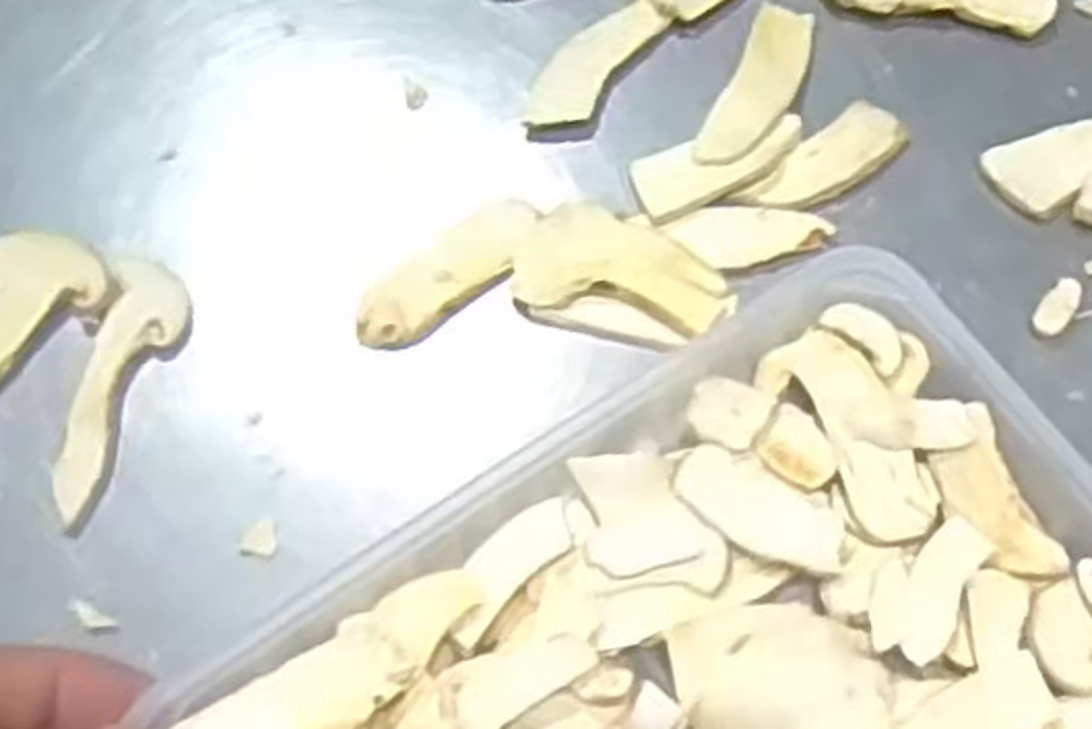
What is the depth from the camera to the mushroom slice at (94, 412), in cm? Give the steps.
Edges: (150, 260), (74, 533)
True span across the line of sight ≈ 7.8 cm
Span in pixels = sqrt((150 - 74)^2 + (533 - 260)^2) = 283 px
Focal length ≈ 1330 px
Distance = focal length * true span / span in pixels = 1330 * 7.8 / 283 = 36.7 cm
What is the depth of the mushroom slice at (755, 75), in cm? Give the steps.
Edges: (794, 11), (718, 164)
True span across the line of sight ≈ 5.4 cm
Span in pixels = sqrt((794 - 718)^2 + (164 - 11)^2) = 171 px
Distance = focal length * true span / span in pixels = 1330 * 5.4 / 171 = 42.0 cm
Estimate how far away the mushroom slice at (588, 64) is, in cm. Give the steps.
Edges: (644, 0), (534, 129)
True span across the line of sight ≈ 5.4 cm
Span in pixels = sqrt((644 - 534)^2 + (129 - 0)^2) = 170 px
Distance = focal length * true span / span in pixels = 1330 * 5.4 / 170 = 42.2 cm
